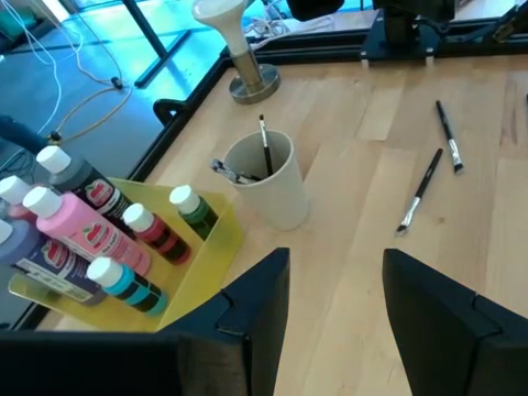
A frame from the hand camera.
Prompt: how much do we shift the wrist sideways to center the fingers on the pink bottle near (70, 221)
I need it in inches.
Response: left: 10

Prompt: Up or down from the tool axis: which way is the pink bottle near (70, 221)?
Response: down

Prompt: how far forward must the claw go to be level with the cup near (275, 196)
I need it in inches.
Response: 11

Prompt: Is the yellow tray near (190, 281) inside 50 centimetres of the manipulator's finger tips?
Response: yes

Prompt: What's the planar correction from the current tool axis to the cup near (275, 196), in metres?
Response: left: 0.04, then down: 0.07

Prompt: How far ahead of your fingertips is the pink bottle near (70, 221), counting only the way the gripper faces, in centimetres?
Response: 25

